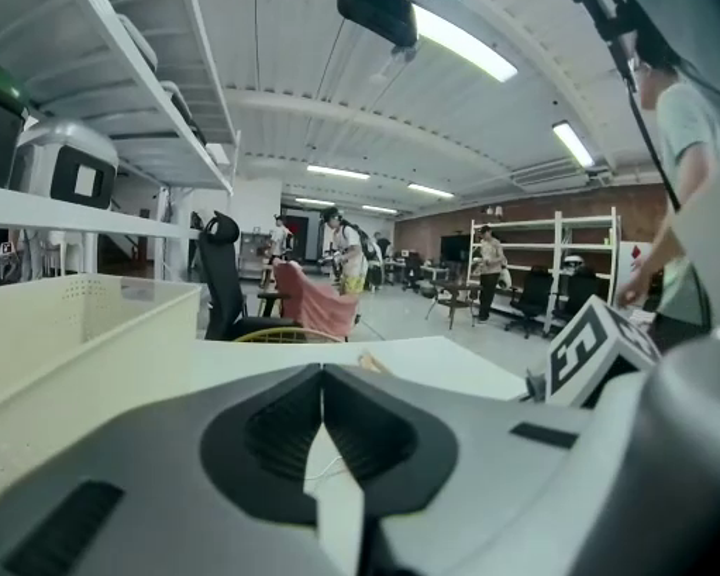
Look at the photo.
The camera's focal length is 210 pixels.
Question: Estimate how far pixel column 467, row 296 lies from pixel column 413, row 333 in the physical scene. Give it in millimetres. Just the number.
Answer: 2439

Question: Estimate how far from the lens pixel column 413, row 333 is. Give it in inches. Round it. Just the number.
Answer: 113

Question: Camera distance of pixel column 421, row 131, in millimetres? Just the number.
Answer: 2599

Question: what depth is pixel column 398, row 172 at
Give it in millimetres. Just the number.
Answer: 4268

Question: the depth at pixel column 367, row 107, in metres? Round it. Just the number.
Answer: 2.17

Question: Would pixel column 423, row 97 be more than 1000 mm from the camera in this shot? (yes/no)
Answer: yes

